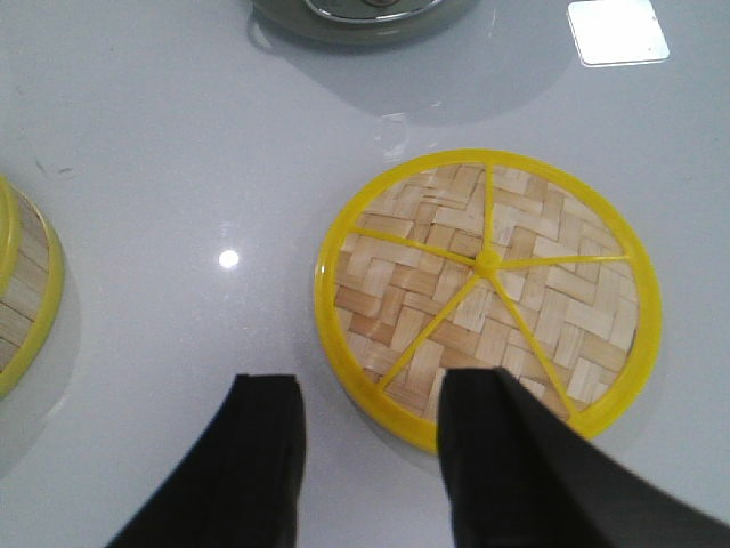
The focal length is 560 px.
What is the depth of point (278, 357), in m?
0.371
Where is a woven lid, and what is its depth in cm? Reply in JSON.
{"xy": [472, 257], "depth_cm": 35.3}
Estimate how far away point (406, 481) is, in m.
0.332
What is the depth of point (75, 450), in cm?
35.0
